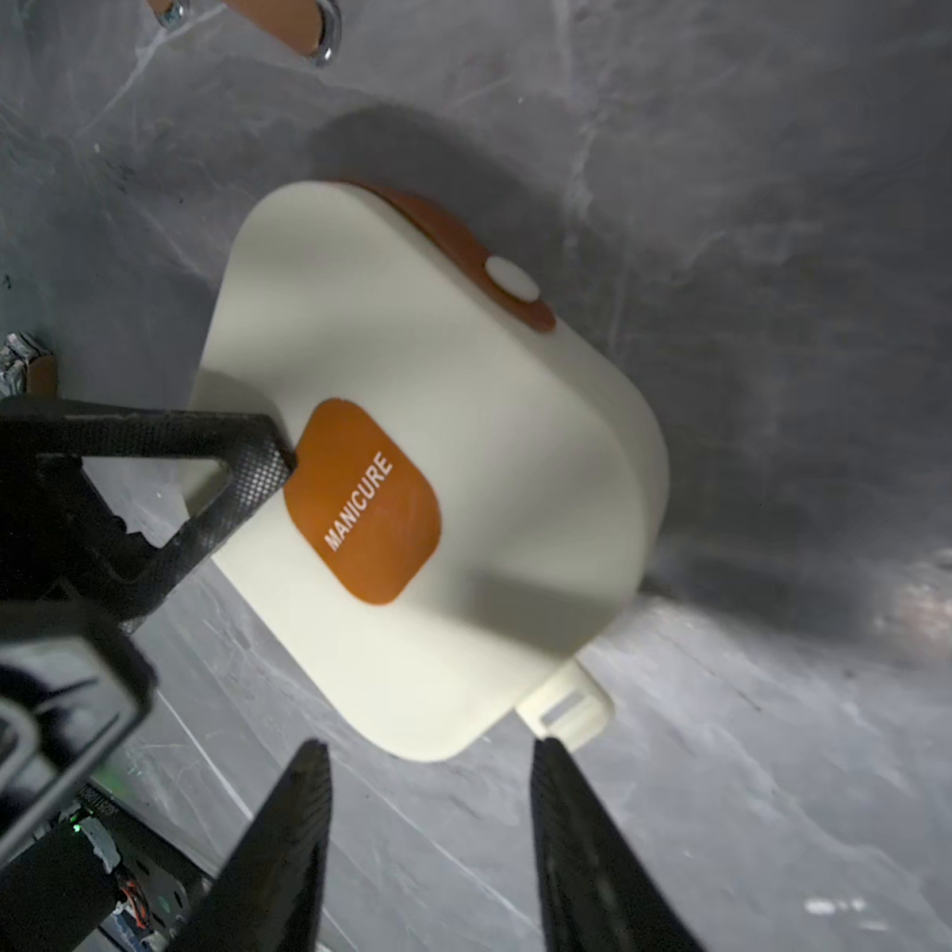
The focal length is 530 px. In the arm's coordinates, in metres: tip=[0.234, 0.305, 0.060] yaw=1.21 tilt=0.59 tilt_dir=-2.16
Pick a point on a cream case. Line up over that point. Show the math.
Cream case: pixel (454, 395)
Going straight down, the gripper lands at: (470, 687)
Error right in the image ≈ -0.008 m
Error up in the image ≈ 0.058 m
Image right, in the arm's axes = (cos(yaw), sin(yaw)) = (cos(1.21), sin(1.21)) = (0.353, 0.936)
Image up, in the arm's axes = (-sin(yaw), cos(yaw)) = (-0.936, 0.353)
Move = error right × image right + error up × image up = -0.008 × (0.353, 0.936) + 0.058 × (-0.936, 0.353) = (-0.057, 0.013) m
Goal = tip + move = (0.234, 0.305) + (-0.057, 0.013) = (0.177, 0.318) m
Distance to move = √((-0.057)² + 0.013²) = 0.058 m
Lined up already (within 0.02 m)? 0.058 ≥ 0.02, so no
